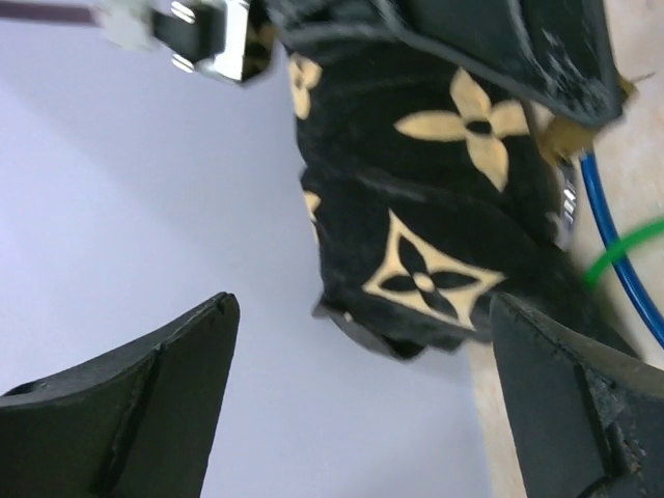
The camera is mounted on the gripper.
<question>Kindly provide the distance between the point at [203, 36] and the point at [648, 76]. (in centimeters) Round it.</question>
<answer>Roughly 33 cm in a straight line.</answer>
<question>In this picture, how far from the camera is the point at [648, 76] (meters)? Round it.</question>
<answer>Roughly 0.33 m.</answer>
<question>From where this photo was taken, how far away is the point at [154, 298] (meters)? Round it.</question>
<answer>I'd say 0.69 m.</answer>
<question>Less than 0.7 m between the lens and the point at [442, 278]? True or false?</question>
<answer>True.</answer>
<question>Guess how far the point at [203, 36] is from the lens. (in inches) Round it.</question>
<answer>About 7 in from the camera.</answer>
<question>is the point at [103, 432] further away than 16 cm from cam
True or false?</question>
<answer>False.</answer>
